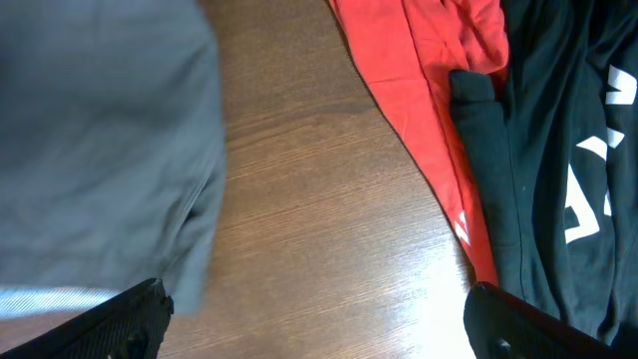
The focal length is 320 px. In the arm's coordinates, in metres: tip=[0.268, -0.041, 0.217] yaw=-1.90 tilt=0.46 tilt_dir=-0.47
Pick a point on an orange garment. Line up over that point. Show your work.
Orange garment: at (417, 39)
Where the gripper would land: (301, 220)
Gap right in the image ≈ 0.109 m
Gap up in the image ≈ 0.176 m
Image right, in the arm's axes = (cos(yaw), sin(yaw)) = (cos(-1.90), sin(-1.90)) = (-0.323, -0.946)
Image up, in the arm's axes = (-sin(yaw), cos(yaw)) = (0.946, -0.323)
Move = gap right × image right + gap up × image up = 0.109 × (-0.323, -0.946) + 0.176 × (0.946, -0.323) = (0.131, -0.160) m
New position = tip + move = (0.268, -0.041) + (0.131, -0.160) = (0.399, -0.201) m
Distance to move = √(0.131² + (-0.160)²) = 0.207 m
Lined up already (within 0.02 m)? 0.207 ≥ 0.02, so no
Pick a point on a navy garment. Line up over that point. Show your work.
Navy garment: at (114, 164)
Where the gripper would land: (301, 220)
Gap right in the image ≈ -0.176 m
Gap up in the image ≈ 0.054 m
Image right, in the arm's axes = (cos(yaw), sin(yaw)) = (cos(-1.90), sin(-1.90)) = (-0.323, -0.946)
Image up, in the arm's axes = (-sin(yaw), cos(yaw)) = (0.946, -0.323)
Move = gap right × image right + gap up × image up = -0.176 × (-0.323, -0.946) + 0.054 × (0.946, -0.323) = (0.108, 0.149) m
New position = tip + move = (0.268, -0.041) + (0.108, 0.149) = (0.376, 0.108) m
Distance to move = √(0.108² + 0.149²) = 0.184 m
Lined up already (within 0.02 m)? 0.184 ≥ 0.02, so no
